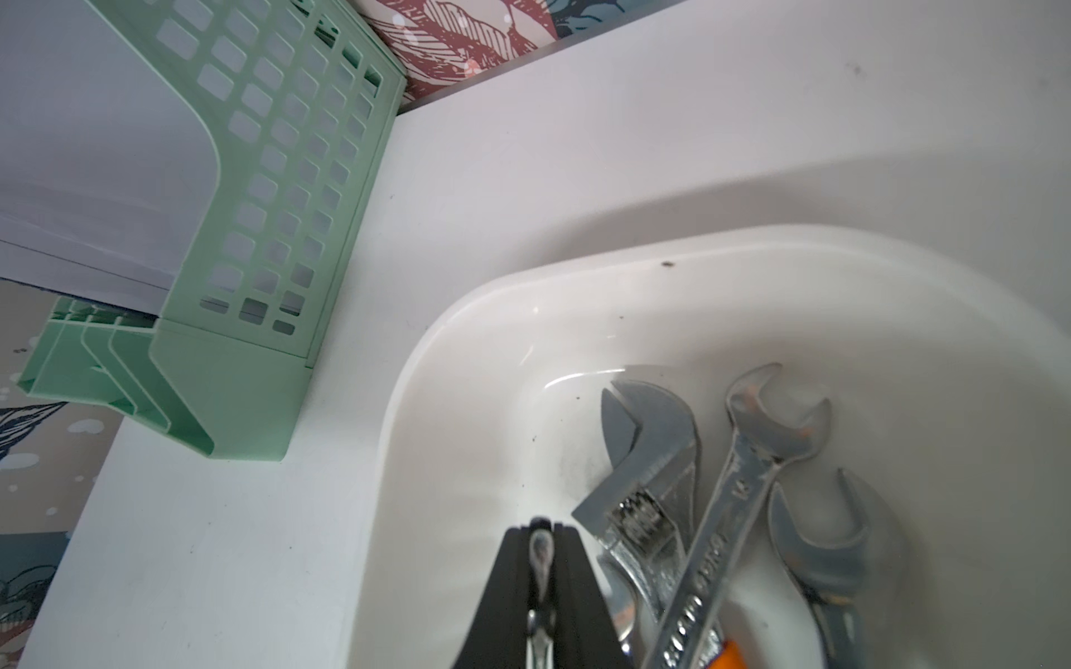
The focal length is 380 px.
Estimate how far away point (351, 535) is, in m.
0.205
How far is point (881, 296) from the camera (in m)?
0.091
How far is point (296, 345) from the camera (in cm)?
25.1
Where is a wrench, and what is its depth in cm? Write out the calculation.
Location: (849, 575)
Edges: (796, 586), (906, 539)
Size in the image = sqrt((906 - 796)^2 + (586 - 539)^2) = 120 px
Actual size: about 3.2 cm
Distance = focal length * actual size / size in the image = 380 * 3.2 / 120 = 10.1 cm
